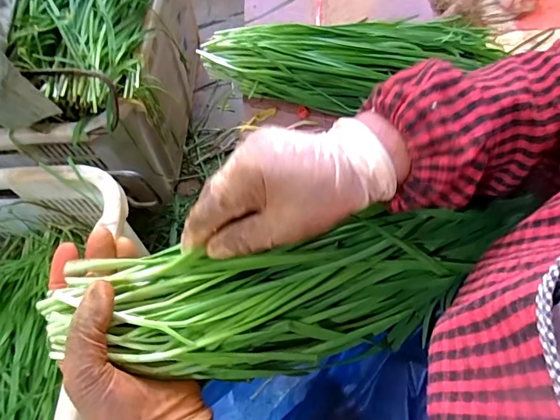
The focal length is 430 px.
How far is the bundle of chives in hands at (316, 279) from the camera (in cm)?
31.6
